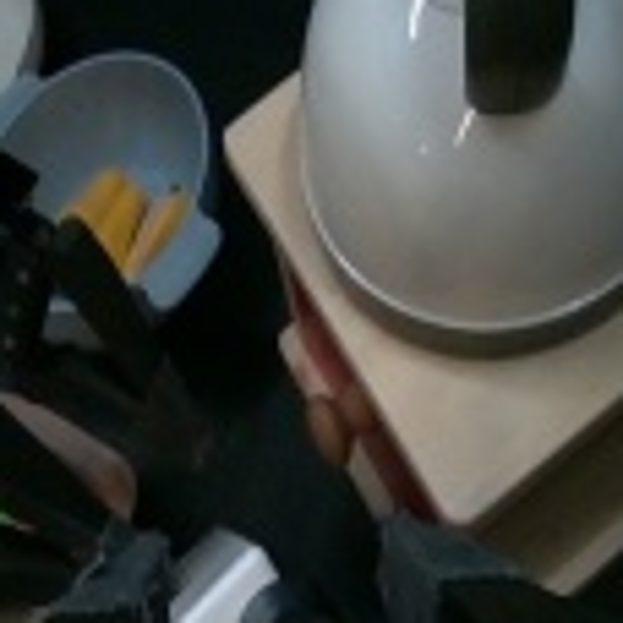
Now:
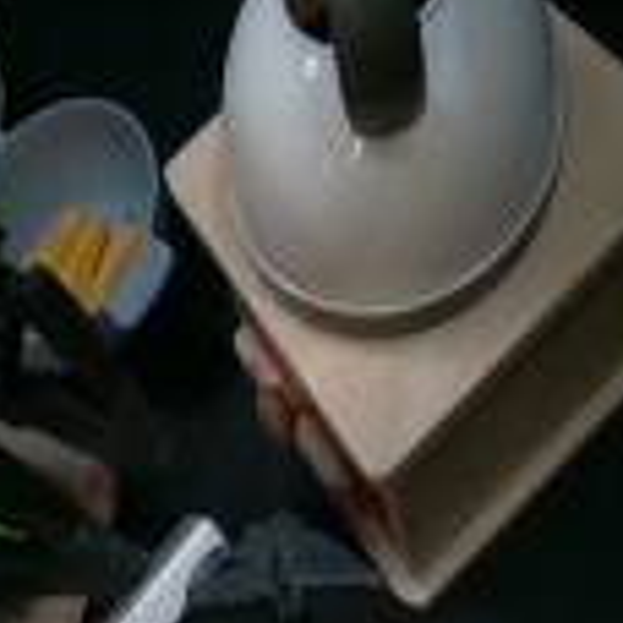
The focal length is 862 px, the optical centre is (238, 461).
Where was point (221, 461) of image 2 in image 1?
[256, 473]
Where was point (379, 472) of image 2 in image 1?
[462, 514]
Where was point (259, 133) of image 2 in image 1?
[345, 98]
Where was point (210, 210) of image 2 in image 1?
[275, 184]
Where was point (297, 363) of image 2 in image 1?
[367, 373]
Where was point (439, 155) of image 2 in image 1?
[571, 146]
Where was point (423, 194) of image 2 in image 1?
[546, 190]
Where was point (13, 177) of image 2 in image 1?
[47, 129]
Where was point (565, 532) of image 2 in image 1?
out of view
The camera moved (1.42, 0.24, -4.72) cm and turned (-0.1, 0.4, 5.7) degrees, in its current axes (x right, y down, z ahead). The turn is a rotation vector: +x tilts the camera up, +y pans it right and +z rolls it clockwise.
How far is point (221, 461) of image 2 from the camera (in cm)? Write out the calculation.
Match in image 1: (256, 473)
Lens distortion: small
With the camera's turn undone = (256, 473) rotated by (0.1, -0.4, -5.7) degrees = (251, 470)
Disparity in x = 251 - 221 = 30 px
Pixels from centre = 251 - 238 = 13 px
Depth = (focal length × move right - pixels from centre × move ahead) / disparity = (862 × 1.42 - 13 × (-4.72)) / 30 = (1224.04 - (-61.36)) / 30 = 1285.4 / 30 = 42.8 cm
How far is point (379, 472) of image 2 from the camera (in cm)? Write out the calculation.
Match in image 1: (462, 514)
Lens distortion: small, but non-square pixels can throw off triangulation
Estimated depth ≈ 28.6 cm
